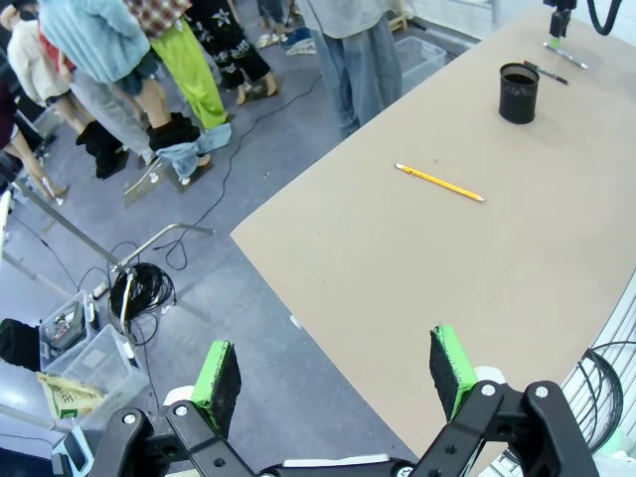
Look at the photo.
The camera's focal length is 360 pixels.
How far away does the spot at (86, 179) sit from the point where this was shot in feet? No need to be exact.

9 ft

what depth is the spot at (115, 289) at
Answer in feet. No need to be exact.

6 ft

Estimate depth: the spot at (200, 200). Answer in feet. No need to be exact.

7 ft

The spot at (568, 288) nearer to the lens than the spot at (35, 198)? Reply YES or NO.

YES

